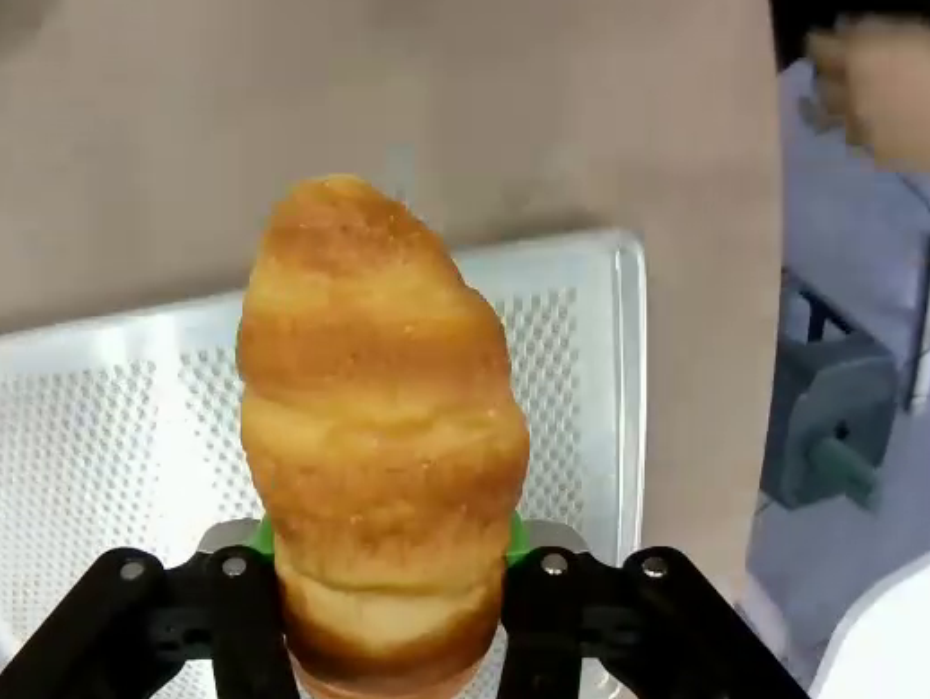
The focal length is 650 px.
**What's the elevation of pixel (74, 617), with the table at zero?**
19.3 cm

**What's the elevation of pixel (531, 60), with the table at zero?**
0.0 cm

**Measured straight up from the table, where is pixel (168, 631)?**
18.5 cm

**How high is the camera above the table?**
26.0 cm

